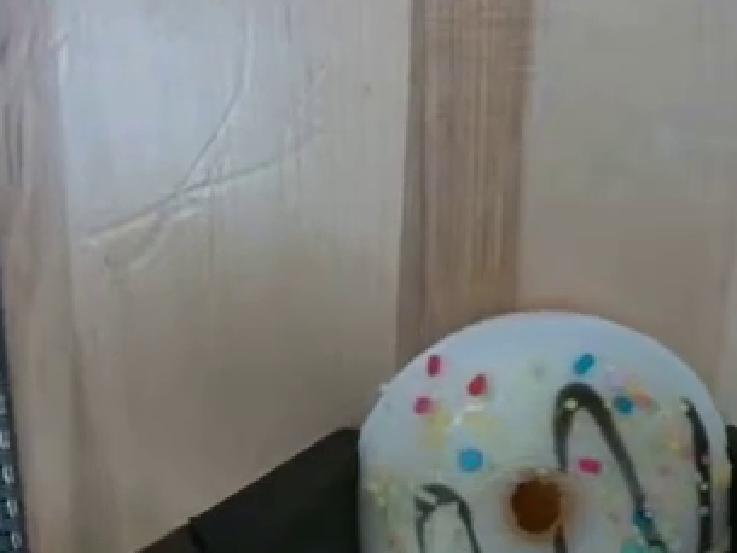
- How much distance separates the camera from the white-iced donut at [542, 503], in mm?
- About 90 mm.
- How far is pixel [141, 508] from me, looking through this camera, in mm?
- About 116 mm.
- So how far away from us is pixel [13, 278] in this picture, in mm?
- About 110 mm.
